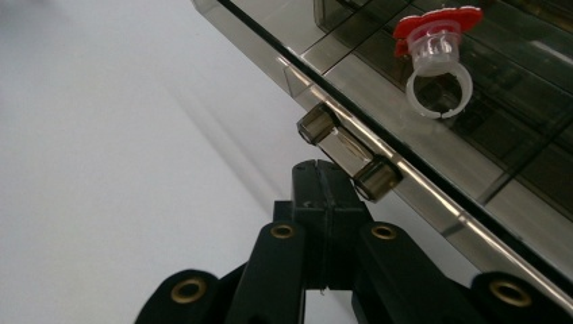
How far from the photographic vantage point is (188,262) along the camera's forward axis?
163 mm

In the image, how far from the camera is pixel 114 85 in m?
0.230

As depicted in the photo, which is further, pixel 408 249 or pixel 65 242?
pixel 65 242

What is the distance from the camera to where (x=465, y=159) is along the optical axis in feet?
0.526

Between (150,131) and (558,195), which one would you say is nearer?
(558,195)

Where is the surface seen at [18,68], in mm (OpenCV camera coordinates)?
(-236, -83, 258)

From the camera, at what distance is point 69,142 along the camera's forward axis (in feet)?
0.700

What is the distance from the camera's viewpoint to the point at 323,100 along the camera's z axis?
93 mm

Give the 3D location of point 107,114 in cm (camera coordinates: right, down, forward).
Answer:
(-13.3, -3.6, 21.8)

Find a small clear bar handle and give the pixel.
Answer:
(345, 151)

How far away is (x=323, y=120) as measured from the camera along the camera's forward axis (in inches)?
3.54

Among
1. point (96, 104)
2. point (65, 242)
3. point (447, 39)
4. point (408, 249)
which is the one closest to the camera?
point (408, 249)

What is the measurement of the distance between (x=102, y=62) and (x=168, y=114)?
0.301 feet

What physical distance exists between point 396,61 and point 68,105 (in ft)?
0.798

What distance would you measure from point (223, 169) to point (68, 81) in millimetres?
168

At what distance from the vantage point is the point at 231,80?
21.2 cm

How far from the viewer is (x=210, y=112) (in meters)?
0.203

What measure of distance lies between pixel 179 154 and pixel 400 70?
150mm
